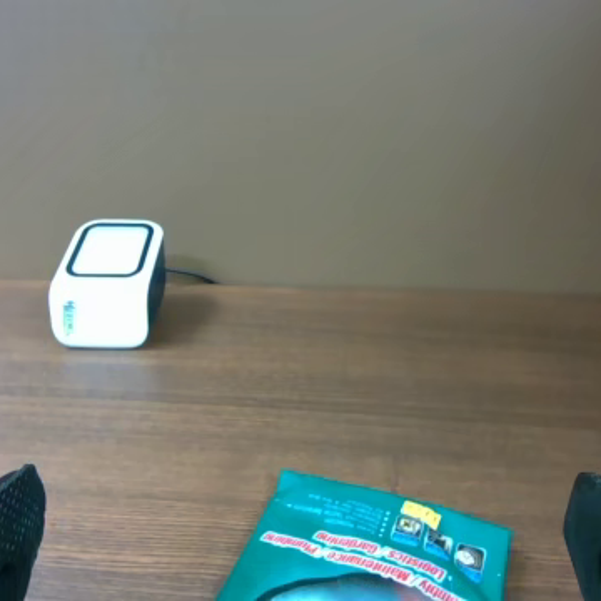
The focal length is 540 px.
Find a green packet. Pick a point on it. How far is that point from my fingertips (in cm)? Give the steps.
Where the fingertips would meet: at (304, 497), depth ≈ 9.5 cm
Green packet: at (361, 543), depth ≈ 28.1 cm
Ahead = object depth - fingertip depth = 28.1 - 9.5 = 18.6 cm
Right of the fingertips ≈ 2.9 cm
Down from the fingertips ≈ 9.3 cm
Straight-line distance = √(ahead² + right² + down²) = √(18.6² + 2.9² + 9.3²) = 21.0 cm
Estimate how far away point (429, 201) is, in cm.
60.6
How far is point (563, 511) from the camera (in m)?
0.338
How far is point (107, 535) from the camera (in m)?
0.313
